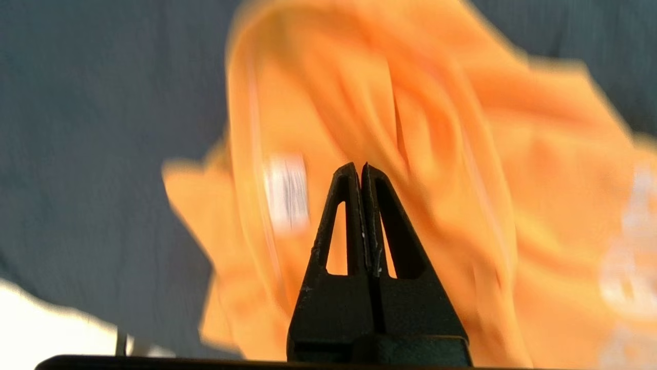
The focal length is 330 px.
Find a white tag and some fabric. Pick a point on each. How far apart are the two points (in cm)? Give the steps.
White tag: pixel (286, 188), depth ≈ 16.7 cm
Fabric: pixel (388, 84), depth ≈ 15.2 cm
Gap in the image plane ≈ 6.9 cm
Depth gap = 16.7 - 15.2 = 1.5 cm
Straight-line distance = √(gap in the image plane² + depth gap²) = √(6.9² + 1.5²) = 7.1 cm
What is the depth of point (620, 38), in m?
0.147
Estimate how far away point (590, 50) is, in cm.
14.9
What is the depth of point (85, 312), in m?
0.219
